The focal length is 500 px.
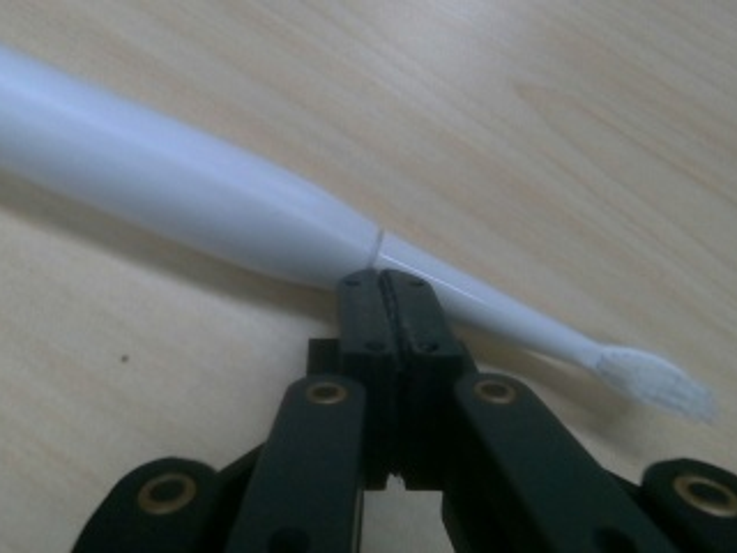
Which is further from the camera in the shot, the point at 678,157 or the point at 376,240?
the point at 678,157

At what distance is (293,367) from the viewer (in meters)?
0.103

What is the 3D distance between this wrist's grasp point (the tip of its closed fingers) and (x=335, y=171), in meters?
0.050

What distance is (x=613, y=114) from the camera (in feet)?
0.590

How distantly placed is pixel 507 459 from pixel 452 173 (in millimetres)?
110

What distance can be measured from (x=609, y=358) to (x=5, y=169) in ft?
0.480

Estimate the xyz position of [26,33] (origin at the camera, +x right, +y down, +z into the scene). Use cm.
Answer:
(-9.6, -6.8, 13.3)

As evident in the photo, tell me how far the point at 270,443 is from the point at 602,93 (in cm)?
17.6

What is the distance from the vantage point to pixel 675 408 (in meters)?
0.119

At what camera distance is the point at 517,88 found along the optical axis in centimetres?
17.2

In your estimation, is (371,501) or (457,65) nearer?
(371,501)

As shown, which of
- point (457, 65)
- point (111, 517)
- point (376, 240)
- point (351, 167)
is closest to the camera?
point (111, 517)

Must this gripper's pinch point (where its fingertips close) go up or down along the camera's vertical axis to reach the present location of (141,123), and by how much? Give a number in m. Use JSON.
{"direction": "up", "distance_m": 0.042}

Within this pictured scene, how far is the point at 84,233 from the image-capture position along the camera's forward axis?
0.120 m

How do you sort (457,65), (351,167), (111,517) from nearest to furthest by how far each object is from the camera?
1. (111,517)
2. (351,167)
3. (457,65)

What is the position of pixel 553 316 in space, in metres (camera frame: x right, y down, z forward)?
(0.053, 0.012, 0.147)

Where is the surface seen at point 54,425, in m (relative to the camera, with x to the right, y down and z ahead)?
(-0.069, 0.033, 0.105)

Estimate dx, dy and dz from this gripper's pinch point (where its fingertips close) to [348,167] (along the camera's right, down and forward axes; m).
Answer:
(-0.007, -0.038, 0.033)

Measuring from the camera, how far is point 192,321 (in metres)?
0.121

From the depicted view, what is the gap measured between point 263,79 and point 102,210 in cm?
6.3

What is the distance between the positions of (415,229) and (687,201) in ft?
0.323

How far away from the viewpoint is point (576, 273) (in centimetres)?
15.4

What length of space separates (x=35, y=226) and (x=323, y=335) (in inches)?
3.03

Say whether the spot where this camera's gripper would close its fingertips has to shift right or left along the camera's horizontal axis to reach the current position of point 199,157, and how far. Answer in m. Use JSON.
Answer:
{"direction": "left", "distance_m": 0.037}

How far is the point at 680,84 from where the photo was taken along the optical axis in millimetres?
193

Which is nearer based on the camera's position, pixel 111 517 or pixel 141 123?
pixel 111 517

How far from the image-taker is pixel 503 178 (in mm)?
159
